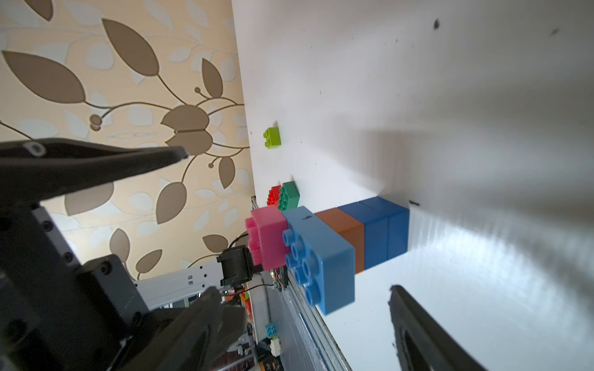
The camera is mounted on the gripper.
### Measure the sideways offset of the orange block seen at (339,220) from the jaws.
That's 2.3 centimetres to the right.

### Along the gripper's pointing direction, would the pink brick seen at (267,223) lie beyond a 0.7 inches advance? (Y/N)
Y

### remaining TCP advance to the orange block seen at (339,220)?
Roughly 4.0 centimetres.

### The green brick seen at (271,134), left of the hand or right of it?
The green brick seen at (271,134)? left.

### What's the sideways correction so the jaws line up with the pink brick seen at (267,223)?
Best guess: 2.1 centimetres to the left.

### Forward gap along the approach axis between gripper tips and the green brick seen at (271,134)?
28.4 centimetres ahead.

